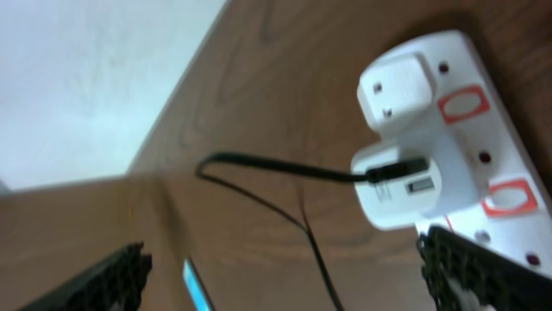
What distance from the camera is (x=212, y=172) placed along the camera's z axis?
0.474 meters

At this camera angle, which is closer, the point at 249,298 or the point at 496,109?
the point at 496,109

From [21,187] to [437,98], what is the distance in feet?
4.061

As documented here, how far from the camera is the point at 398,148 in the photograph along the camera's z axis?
151mm

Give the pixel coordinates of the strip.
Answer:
(502, 162)

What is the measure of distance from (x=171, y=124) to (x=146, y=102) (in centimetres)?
6.9

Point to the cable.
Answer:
(276, 168)

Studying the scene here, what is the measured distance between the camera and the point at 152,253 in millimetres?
890

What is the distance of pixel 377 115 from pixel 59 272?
119.6 cm

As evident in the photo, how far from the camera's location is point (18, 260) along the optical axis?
91.1 centimetres

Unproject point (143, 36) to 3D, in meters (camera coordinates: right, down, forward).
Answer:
(-0.190, -0.172, 0.408)

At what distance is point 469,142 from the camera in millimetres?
153

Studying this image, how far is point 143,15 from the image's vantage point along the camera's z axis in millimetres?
371

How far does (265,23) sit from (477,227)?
0.282 m

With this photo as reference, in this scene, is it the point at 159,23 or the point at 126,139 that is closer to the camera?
the point at 159,23

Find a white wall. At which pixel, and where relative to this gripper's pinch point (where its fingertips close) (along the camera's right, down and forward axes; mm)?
(95, 78), offset (-301, -163, 375)

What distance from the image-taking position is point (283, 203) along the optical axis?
1.086ft

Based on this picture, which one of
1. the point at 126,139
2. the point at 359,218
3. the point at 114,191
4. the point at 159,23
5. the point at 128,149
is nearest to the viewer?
the point at 359,218

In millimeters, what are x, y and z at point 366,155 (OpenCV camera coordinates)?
(57, 1, 170)

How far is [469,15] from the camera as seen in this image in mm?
168
